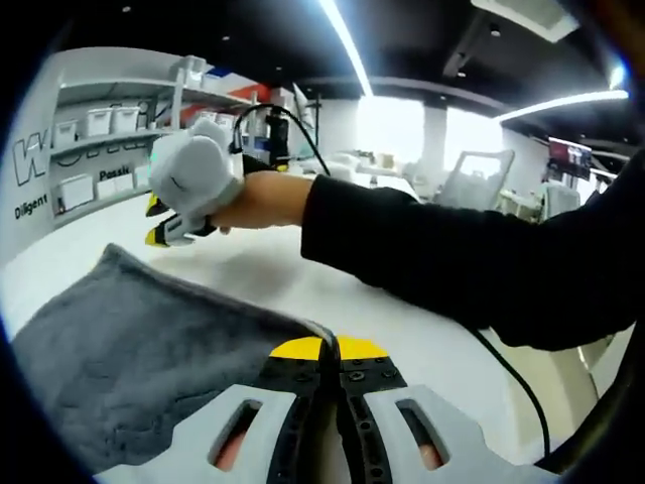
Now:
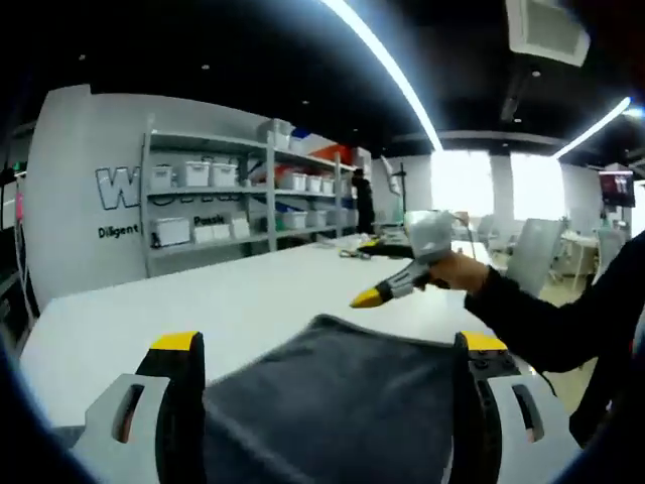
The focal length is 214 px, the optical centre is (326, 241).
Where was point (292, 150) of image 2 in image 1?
[205, 88]
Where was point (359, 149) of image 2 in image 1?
[281, 90]
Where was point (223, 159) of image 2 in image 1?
[130, 104]
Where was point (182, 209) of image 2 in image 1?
[88, 165]
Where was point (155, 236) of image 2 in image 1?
[60, 201]
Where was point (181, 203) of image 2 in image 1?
[87, 158]
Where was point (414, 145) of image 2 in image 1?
[342, 88]
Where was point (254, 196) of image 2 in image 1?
hidden
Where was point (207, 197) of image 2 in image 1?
[112, 147]
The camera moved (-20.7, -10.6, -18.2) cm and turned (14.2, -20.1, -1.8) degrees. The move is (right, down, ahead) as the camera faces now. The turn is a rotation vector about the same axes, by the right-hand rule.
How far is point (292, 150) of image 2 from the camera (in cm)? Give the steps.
Same point in image 1: (205, 88)
Lens distortion: too large to triangulate
Depth by eye ≈ 280.5 cm
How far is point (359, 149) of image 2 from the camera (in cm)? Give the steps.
Same point in image 1: (281, 90)
Lens distortion: too large to triangulate
Depth by eye ≈ 490.5 cm
